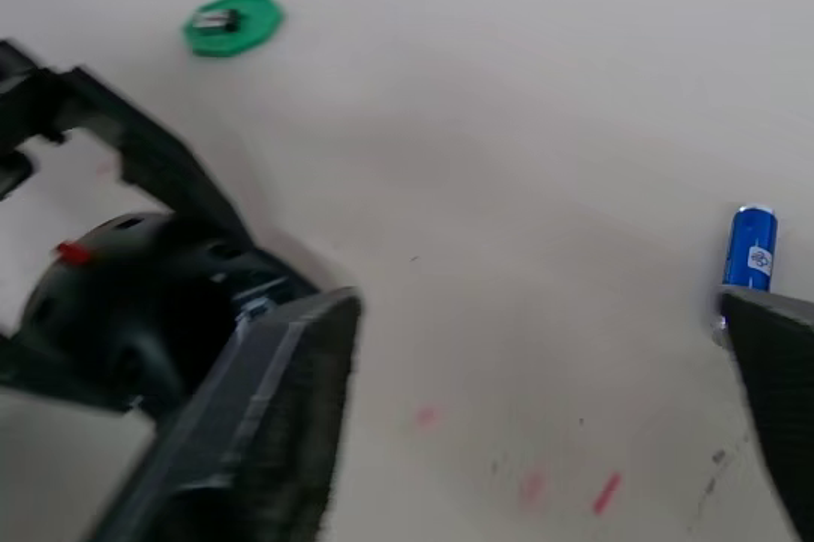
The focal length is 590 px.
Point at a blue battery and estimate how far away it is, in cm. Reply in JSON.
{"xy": [750, 258], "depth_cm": 17.3}
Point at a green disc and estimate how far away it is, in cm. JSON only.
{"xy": [232, 24], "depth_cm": 28.0}
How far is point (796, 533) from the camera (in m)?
0.077
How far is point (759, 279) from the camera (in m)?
0.169
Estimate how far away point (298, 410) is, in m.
0.068
